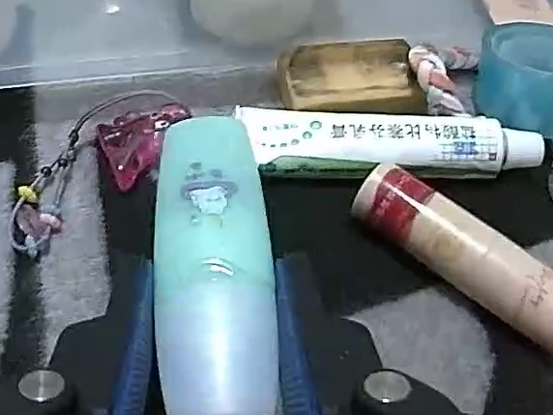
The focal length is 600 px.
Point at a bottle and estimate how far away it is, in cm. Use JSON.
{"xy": [218, 275], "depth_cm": 11.2}
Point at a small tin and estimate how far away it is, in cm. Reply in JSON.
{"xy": [343, 74], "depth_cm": 16.0}
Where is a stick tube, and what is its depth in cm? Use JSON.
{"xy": [508, 280], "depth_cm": 11.2}
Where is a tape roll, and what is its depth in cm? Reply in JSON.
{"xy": [541, 72], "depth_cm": 14.1}
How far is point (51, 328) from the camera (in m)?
0.122
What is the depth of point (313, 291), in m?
0.104
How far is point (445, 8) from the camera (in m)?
0.165
